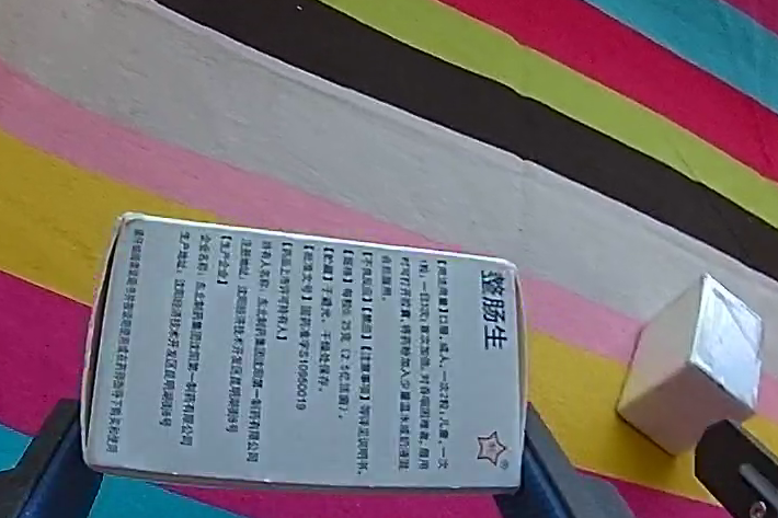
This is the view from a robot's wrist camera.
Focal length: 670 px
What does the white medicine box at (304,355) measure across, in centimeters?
3.7 centimeters
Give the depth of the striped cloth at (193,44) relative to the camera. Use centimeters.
23.8 centimeters
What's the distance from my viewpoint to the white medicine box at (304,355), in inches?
3.7 inches
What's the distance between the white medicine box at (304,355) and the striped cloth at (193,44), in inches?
6.8 inches
